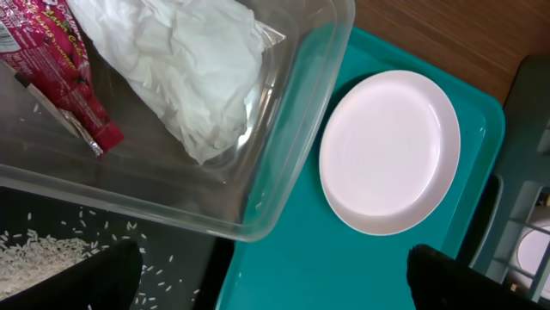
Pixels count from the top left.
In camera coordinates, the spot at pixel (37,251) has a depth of 24.6 centimeters.
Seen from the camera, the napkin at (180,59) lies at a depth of 21.6 centimeters.
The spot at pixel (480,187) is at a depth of 37.1 centimeters.
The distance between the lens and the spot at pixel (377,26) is 30.8 centimeters.
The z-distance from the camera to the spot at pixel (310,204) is 31.7 centimeters.
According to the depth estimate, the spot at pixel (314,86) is 19.5 centimeters from the camera.
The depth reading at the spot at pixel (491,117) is 36.1 centimeters.
